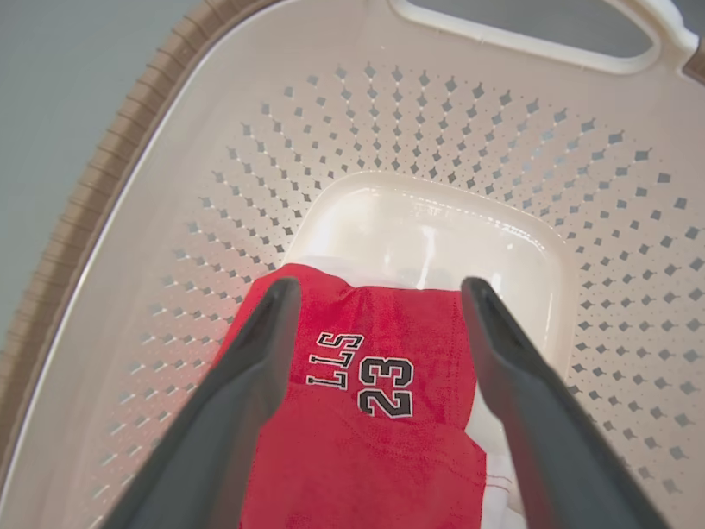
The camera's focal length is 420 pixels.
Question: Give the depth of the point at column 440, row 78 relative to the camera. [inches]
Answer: about 6.8 in

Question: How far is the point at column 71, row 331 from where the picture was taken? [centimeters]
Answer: about 15.3 cm

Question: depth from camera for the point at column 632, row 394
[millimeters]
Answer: about 172 mm

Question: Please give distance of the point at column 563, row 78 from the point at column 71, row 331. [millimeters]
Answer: about 199 mm

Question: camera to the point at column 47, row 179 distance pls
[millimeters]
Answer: about 337 mm

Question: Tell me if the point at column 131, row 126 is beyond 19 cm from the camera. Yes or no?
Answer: no

